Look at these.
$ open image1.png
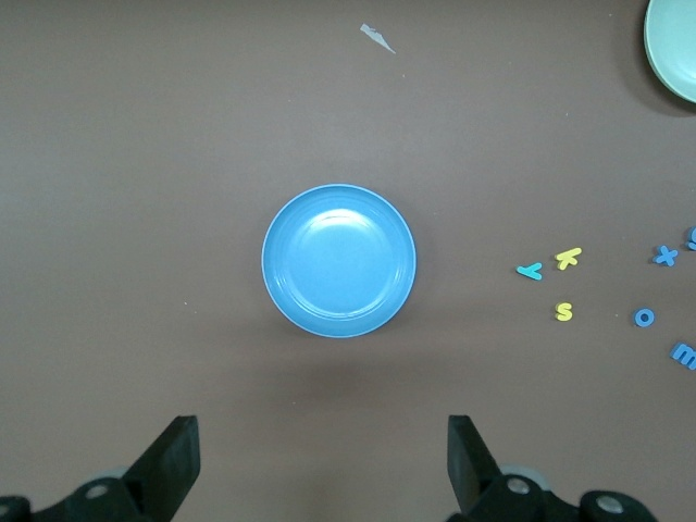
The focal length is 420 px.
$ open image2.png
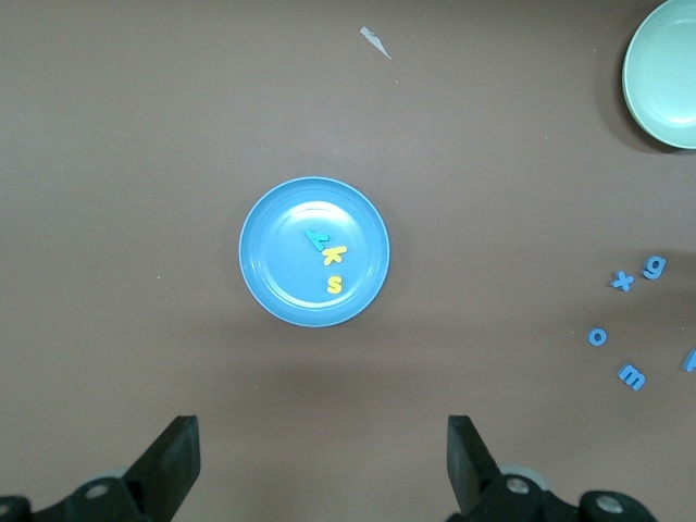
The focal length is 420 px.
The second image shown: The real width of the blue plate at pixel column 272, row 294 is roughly one hundred ninety-eight millimetres.
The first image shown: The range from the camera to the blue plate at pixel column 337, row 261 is five hundred fifty-five millimetres.
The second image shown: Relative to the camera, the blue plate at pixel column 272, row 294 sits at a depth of five hundred sixty-seven millimetres.
